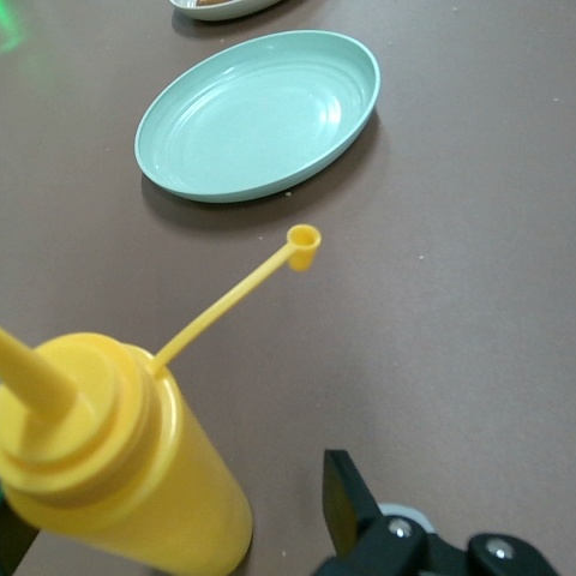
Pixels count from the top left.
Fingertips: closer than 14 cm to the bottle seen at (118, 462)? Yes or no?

Yes

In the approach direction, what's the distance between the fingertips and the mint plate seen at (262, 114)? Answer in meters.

0.245 m more.

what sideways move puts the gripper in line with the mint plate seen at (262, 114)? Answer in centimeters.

Best guess: 4.6 cm to the right.

